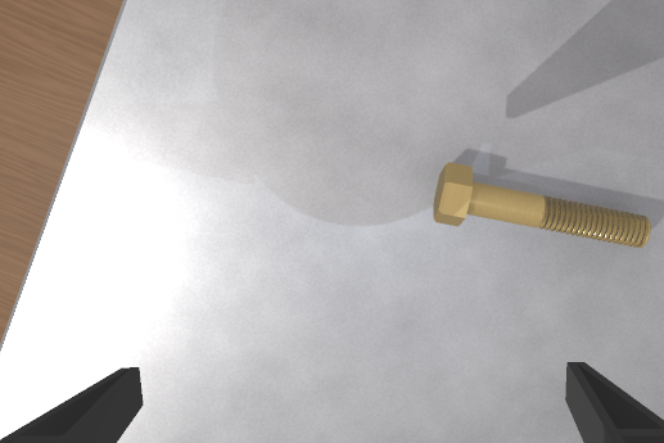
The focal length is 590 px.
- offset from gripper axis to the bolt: right by 5.2 cm, up by 0.5 cm
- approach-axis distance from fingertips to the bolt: 10.0 cm
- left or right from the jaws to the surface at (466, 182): right
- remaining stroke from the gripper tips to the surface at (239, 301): 10.9 cm
